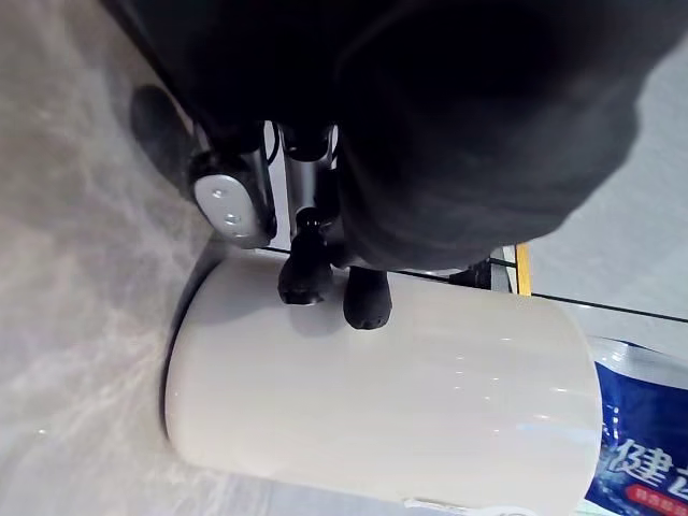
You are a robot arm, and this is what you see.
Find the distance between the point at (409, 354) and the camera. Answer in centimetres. 10.3cm
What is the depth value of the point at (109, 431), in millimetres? 85mm
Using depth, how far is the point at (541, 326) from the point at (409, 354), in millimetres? 49mm
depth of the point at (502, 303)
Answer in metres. 0.119m
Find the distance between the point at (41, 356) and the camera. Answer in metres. 0.062m
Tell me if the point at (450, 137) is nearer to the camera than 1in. No
